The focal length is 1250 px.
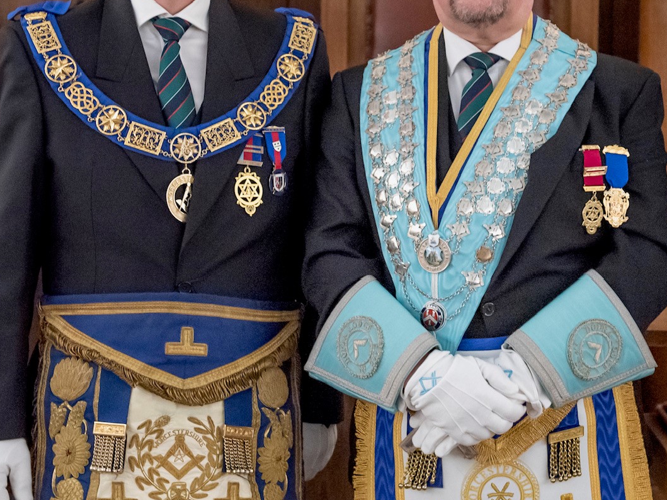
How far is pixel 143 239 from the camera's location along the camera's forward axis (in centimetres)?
186

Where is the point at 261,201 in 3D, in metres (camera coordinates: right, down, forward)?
(-0.11, -0.07, 1.89)

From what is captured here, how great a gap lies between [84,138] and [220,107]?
0.66 feet

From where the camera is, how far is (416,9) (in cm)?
381

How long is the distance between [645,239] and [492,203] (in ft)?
0.75

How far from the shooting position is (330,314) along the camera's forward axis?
70.0 inches

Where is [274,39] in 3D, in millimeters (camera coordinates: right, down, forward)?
(-93, -336, 1994)

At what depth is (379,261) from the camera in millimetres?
1866

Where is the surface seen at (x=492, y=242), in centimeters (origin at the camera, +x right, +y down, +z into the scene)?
(23, -1, 179)

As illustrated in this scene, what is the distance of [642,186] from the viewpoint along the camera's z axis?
5.98 feet

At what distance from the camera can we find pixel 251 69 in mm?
1935

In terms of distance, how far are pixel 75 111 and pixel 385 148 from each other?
0.46m

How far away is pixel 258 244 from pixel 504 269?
0.38 metres

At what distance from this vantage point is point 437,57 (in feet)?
6.29

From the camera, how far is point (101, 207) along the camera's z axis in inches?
73.5

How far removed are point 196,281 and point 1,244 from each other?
28 cm

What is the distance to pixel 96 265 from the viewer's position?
1872 mm

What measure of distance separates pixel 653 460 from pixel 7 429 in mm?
1438
